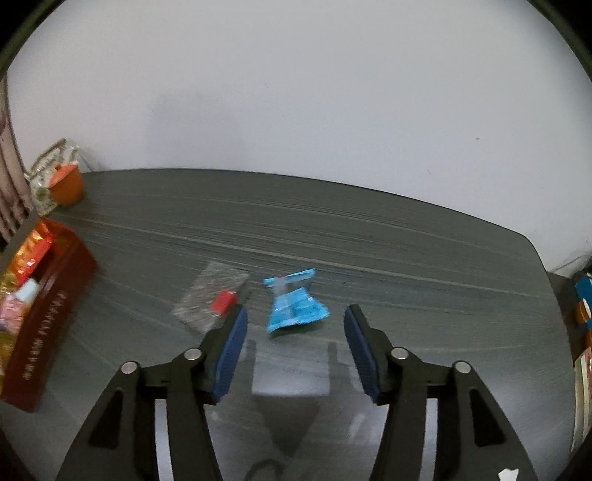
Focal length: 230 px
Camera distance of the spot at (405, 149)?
Depth: 26.2 centimeters.

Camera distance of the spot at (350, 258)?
Depth: 22.7 centimeters.

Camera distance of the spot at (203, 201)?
Depth: 28.2 centimeters.

